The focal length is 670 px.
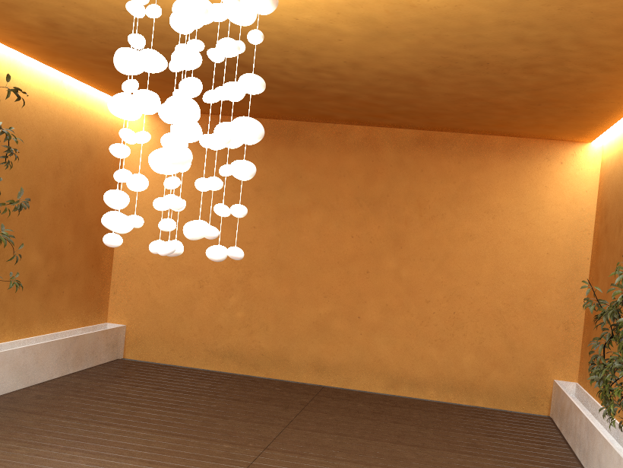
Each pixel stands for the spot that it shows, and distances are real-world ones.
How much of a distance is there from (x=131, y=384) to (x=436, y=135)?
4208mm

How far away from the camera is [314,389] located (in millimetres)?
7394

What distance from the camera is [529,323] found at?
7274 millimetres

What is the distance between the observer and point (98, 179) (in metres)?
7.76

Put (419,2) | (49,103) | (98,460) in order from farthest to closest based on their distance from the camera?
(49,103), (98,460), (419,2)

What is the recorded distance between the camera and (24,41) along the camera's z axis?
563 cm

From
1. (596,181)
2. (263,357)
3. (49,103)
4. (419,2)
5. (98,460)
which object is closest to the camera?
(419,2)

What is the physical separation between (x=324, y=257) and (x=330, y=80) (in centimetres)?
253

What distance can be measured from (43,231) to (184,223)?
1720 mm

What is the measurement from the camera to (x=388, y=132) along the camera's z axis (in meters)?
7.65

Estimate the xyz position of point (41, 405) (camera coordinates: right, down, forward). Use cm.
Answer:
(-229, 145, 577)

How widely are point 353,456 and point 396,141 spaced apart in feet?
12.4

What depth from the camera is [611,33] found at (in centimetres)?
390

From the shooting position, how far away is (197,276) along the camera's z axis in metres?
8.04

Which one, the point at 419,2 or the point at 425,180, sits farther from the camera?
the point at 425,180

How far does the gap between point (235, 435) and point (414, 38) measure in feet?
10.9

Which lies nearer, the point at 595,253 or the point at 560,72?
the point at 560,72

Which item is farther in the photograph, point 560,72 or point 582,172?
point 582,172

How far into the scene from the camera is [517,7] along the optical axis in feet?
12.0

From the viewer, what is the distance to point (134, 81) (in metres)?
3.03

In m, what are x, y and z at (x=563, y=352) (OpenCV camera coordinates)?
(2.74, 1.29, 7.19)

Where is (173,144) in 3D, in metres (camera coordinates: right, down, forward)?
(-0.62, -0.41, 3.10)

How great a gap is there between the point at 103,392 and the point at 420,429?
2.99 meters
